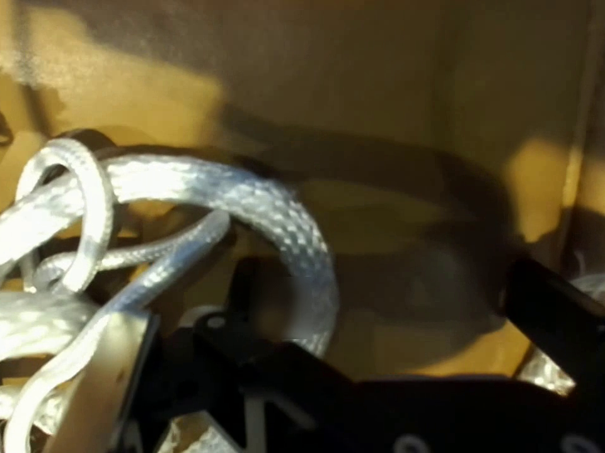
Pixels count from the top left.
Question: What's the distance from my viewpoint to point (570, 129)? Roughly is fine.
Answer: About 14 cm.

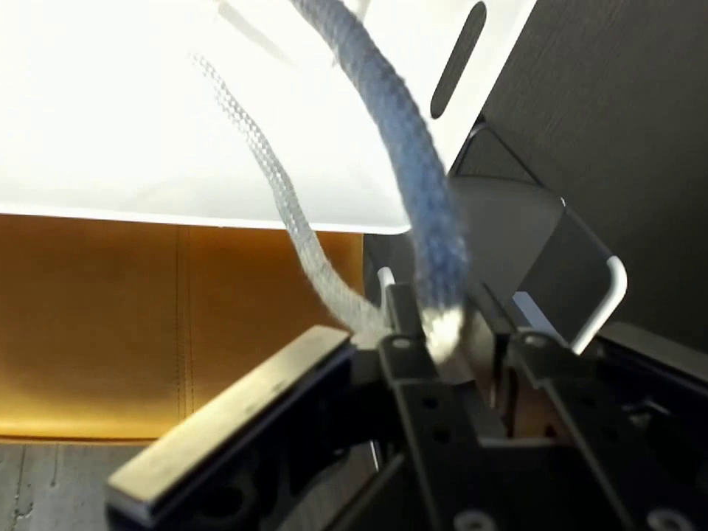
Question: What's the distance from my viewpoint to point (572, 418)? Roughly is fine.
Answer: About 9 cm.

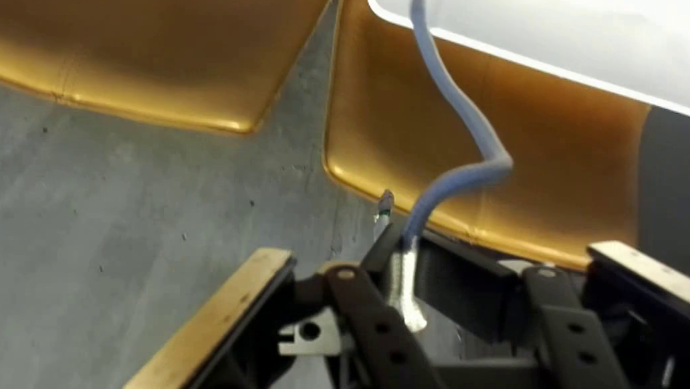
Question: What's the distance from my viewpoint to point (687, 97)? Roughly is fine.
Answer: About 49 cm.

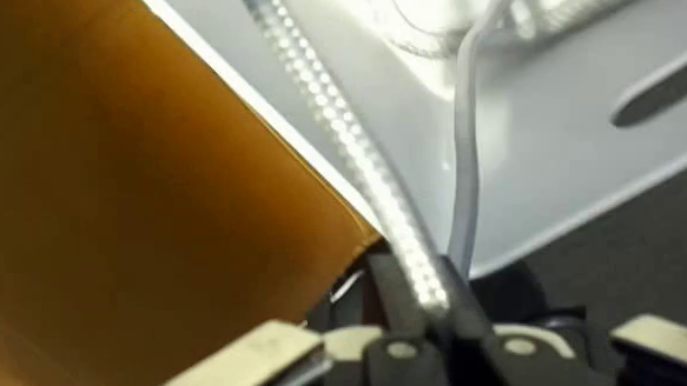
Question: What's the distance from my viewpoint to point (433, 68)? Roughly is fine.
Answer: About 51 cm.

